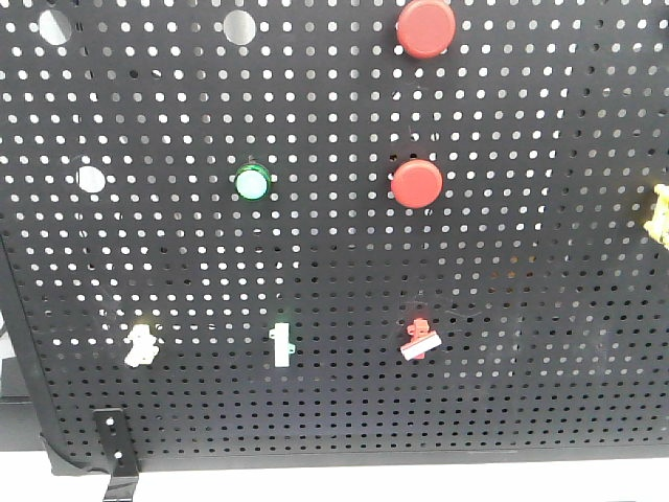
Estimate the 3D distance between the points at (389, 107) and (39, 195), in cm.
28.6
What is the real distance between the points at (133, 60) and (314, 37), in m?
0.130
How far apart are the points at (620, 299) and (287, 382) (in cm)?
32.0
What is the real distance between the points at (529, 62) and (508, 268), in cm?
17.2
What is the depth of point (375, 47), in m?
0.368
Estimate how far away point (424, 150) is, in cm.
40.1
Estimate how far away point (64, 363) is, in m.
0.486
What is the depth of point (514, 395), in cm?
51.8
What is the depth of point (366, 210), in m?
0.424
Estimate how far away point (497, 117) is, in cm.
39.4
